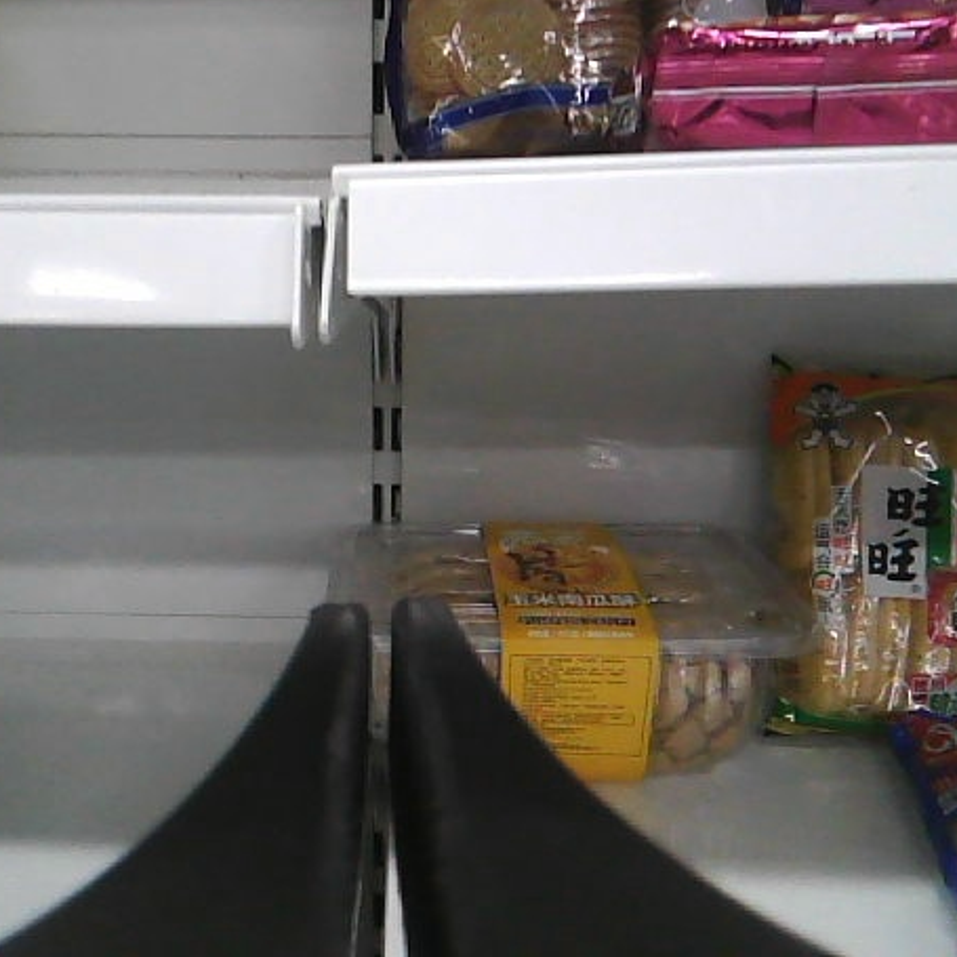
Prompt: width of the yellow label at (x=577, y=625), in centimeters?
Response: 7.2

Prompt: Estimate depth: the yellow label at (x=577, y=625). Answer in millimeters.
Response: 486

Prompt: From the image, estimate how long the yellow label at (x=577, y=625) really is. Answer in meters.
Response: 0.142

